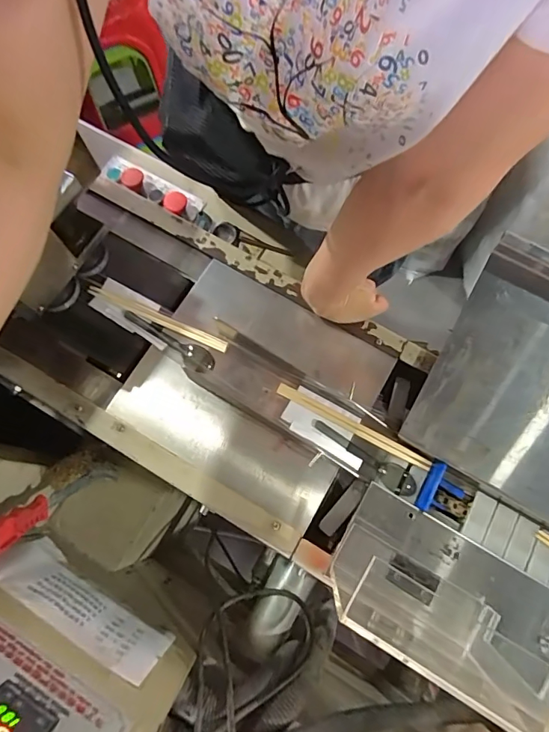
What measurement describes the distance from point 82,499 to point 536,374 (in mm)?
612

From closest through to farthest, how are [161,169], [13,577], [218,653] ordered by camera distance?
[13,577], [218,653], [161,169]

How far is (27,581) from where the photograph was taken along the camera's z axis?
0.466 m

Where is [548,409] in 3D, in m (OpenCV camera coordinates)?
(0.320, 0.050, 0.531)

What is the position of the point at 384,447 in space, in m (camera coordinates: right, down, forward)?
(0.126, 0.093, 0.522)

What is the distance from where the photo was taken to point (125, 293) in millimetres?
575

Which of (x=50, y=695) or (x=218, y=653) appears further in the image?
(x=218, y=653)

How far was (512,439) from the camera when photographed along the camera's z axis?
51.6 cm

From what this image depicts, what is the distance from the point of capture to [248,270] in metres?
0.595

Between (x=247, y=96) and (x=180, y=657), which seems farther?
(x=180, y=657)

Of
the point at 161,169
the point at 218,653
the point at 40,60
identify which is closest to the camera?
the point at 40,60

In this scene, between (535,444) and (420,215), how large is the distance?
0.325m

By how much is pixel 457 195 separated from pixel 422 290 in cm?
121.0

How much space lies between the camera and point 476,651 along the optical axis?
41.4cm

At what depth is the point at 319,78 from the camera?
25.4 centimetres

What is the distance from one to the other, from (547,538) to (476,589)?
107 mm

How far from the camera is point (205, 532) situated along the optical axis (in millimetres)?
1164

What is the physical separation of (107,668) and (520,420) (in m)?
0.498

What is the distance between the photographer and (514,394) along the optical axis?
53.6 cm

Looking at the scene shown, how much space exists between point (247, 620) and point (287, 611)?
3.69 inches

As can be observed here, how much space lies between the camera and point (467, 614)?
17.98 inches

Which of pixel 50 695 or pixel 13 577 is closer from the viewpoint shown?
pixel 50 695

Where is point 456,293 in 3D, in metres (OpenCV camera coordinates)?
(0.584, -0.231, 1.458)
